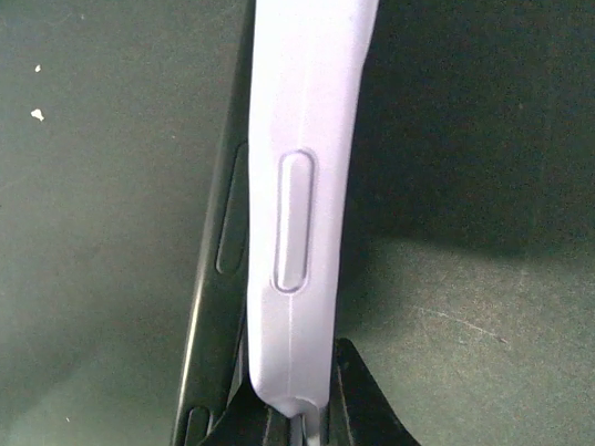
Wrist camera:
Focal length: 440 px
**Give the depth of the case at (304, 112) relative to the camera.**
Around 50 millimeters

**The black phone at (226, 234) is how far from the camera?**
Around 78 millimeters

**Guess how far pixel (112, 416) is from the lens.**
Around 213 millimeters

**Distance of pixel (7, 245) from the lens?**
Around 204 millimeters

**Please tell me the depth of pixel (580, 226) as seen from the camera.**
Around 104 millimeters

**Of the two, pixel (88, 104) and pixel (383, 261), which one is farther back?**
Pixel (88, 104)

